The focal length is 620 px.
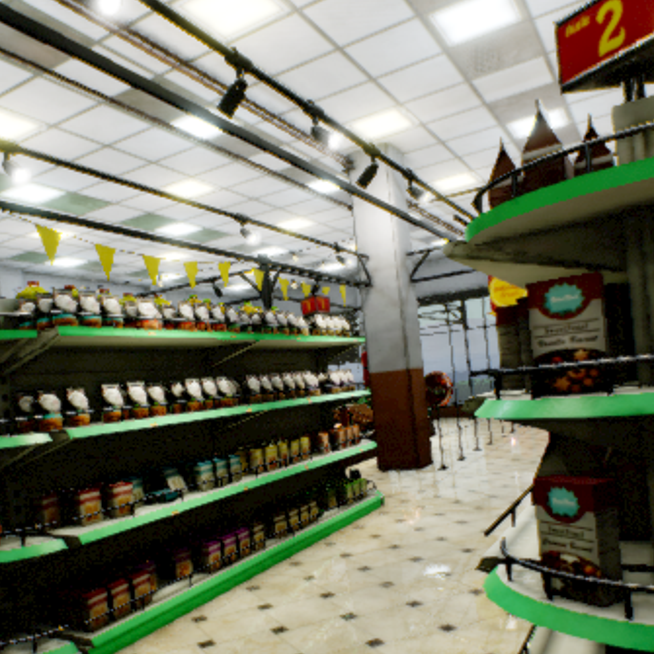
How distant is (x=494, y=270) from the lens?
9.53ft

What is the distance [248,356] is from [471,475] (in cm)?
411

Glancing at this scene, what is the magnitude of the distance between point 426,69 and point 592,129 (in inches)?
223

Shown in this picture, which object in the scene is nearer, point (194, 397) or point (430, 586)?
point (430, 586)

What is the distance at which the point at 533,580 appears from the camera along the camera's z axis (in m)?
2.01

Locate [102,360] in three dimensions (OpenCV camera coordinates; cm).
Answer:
(-165, 26, 445)

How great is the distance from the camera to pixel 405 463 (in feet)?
31.3

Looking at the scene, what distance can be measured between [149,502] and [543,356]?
3099 mm

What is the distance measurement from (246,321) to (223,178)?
18.5 ft

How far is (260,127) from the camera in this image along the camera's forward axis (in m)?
8.81

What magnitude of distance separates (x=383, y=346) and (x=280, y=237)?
19.8 ft

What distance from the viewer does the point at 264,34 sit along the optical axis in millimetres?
6627

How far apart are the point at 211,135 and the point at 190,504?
6077mm

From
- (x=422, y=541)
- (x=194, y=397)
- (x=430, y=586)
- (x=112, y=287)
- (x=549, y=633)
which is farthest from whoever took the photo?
(x=112, y=287)

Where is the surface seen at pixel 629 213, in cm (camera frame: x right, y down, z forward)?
(90, -32, 199)

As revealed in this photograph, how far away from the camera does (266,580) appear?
457 cm

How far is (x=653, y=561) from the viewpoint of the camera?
210 centimetres

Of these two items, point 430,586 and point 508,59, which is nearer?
point 430,586

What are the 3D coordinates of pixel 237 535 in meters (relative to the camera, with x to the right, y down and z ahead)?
(-0.72, 1.66, 4.73)

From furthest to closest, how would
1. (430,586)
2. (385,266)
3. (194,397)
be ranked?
(385,266), (194,397), (430,586)

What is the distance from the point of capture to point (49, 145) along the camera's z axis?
8.44 meters

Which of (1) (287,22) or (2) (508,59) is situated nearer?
(1) (287,22)

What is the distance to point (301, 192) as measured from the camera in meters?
11.8
